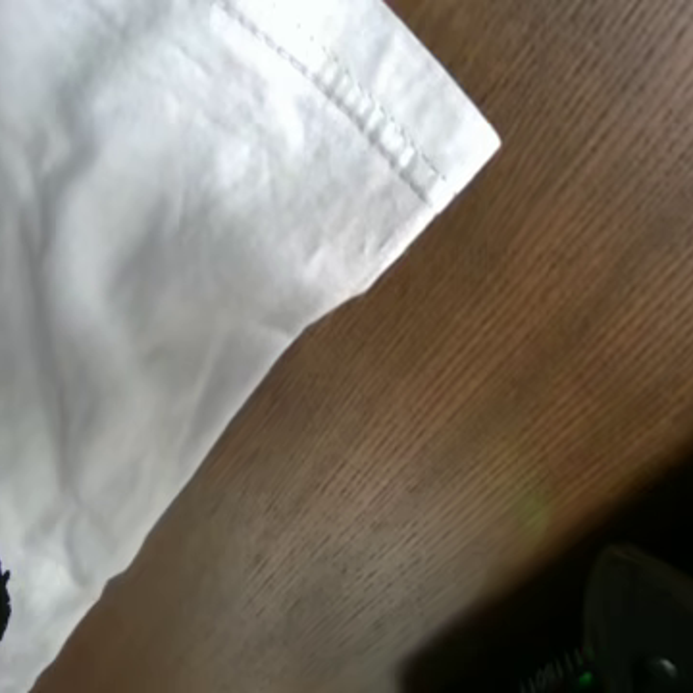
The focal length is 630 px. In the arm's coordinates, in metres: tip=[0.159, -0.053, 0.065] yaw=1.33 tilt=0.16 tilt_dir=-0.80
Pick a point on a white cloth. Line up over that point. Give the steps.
White cloth: pixel (43, 201)
Spot straight below the gripper: (323, 320)
Gap right in the picture: about -0.068 m
Gap up in the picture: about 0.030 m
Picture right, in the arm's axes = (cos(yaw), sin(yaw)) = (cos(1.33), sin(1.33)) = (0.238, 0.971)
Picture up, in the arm's axes = (-sin(yaw), cos(yaw)) = (-0.971, 0.238)
Move = gap right * picture right + gap up * picture up = -0.068 * (0.238, 0.971) + 0.030 * (-0.971, 0.238) = (-0.045, -0.059) m
Target = tip + move = (0.159, -0.053) + (-0.045, -0.059) = (0.114, -0.112) m
Length of the move = sqrt((-0.045)^2 + (-0.059)^2) = 0.074 m
Lined up before moving (within 0.02 m)? 0.074 >= 0.02, so no
